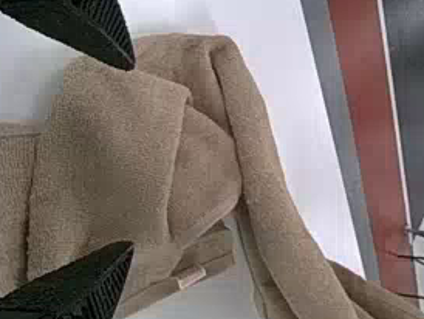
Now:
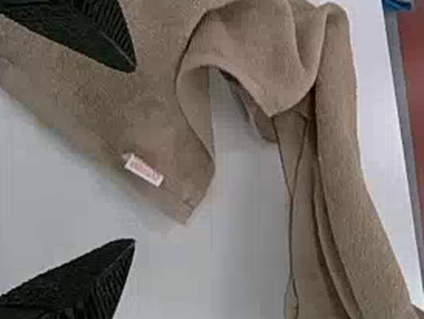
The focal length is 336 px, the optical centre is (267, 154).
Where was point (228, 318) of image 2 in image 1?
out of view
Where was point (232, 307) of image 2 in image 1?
[175, 314]
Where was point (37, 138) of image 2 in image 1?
out of view
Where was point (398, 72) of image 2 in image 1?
[330, 40]
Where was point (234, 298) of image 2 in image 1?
[175, 306]
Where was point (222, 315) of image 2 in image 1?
out of view
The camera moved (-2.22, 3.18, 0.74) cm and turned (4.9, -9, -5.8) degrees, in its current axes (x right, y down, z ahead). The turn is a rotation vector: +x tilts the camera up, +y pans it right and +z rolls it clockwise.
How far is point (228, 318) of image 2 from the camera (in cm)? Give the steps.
In image 1: out of view, so can't triangulate
Depth by eye ~ 30.2 cm
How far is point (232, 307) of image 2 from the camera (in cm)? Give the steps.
In image 1: (175, 314)
Lens distortion: small
Without the rotation = (175, 314) rotated by (-4.9, 9, 5.8) degrees = (210, 337)
Parallax in y = 337 - 307 = 30 px
Pixels from centre = 337 - 154 = 183 px
Depth = (focal length * move down - pixels from centre * move ahead) / parallax = (336 * 3.18 - 183 * 0.74) / 30 = (1068.48 - 135.42) / 30 = 933.06 / 30 = 31.1 cm
